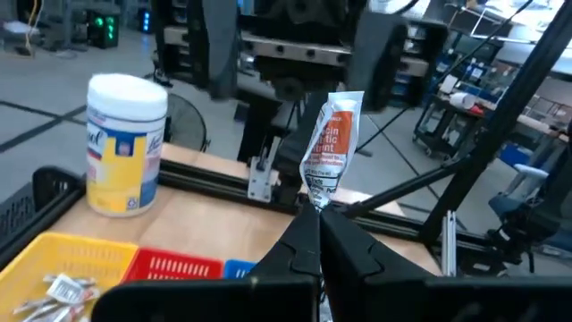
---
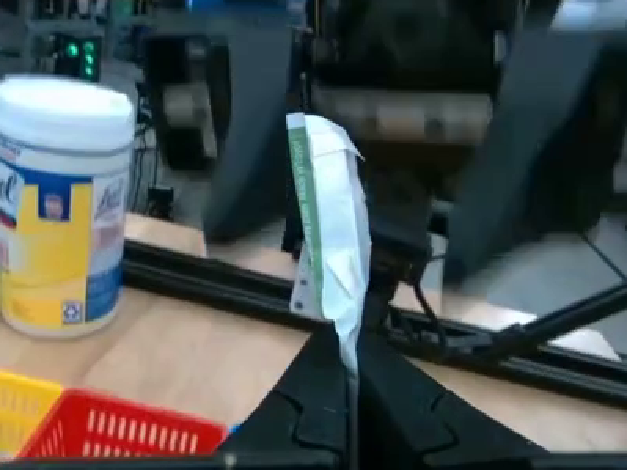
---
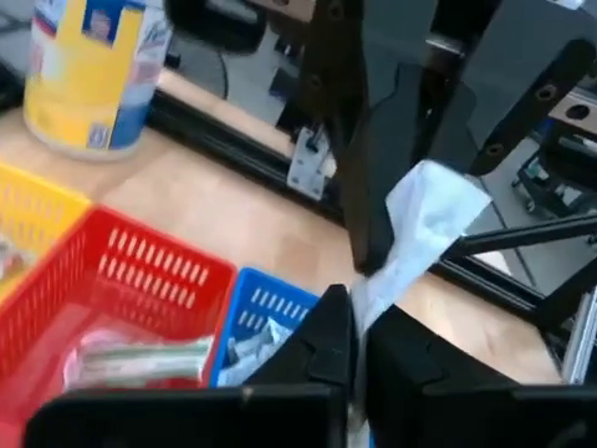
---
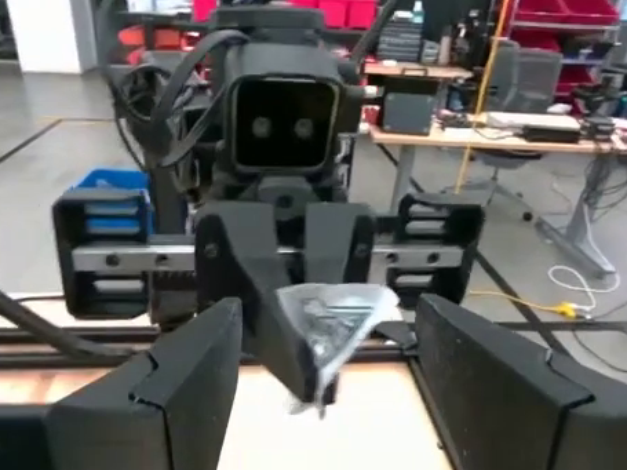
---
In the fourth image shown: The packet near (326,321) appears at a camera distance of 0.14 m.
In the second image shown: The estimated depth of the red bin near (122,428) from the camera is 0.33 m.
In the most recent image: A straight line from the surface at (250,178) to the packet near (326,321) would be 0.09 m long.
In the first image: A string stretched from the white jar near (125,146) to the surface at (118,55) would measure 4.58 m.
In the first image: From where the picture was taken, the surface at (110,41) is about 4.11 m away.
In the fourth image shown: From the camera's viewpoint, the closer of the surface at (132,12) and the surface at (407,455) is the surface at (407,455).
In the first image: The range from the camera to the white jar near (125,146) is 0.42 m.
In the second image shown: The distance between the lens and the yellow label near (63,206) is 0.39 m.
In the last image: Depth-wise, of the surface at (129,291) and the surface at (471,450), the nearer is the surface at (471,450).
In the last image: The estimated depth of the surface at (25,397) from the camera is 0.59 m.
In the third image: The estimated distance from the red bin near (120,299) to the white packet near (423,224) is 0.28 m.
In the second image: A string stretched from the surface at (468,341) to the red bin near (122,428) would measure 0.38 m.
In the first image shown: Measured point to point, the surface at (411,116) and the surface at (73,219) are 5.81 m apart.
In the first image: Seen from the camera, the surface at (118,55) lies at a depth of 4.12 m.
